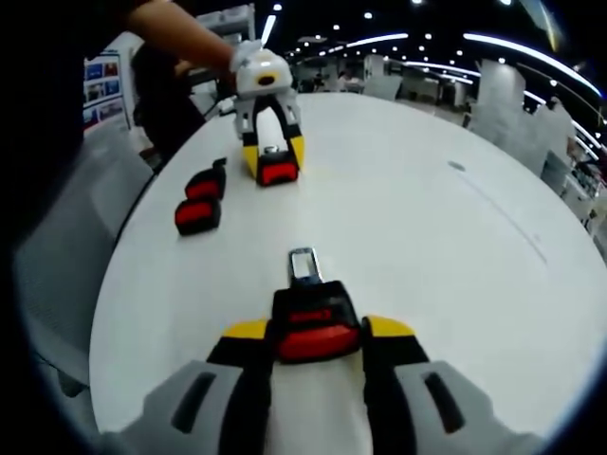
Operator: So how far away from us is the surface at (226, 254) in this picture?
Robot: 0.176 m, roughly.
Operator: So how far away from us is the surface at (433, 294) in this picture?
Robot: 0.133 m, roughly.
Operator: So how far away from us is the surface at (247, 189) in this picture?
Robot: 0.258 m, roughly.
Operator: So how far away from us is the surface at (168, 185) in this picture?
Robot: 0.302 m, roughly.
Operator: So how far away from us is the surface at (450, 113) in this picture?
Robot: 3.763 m, roughly.
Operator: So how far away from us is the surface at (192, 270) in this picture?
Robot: 0.162 m, roughly.
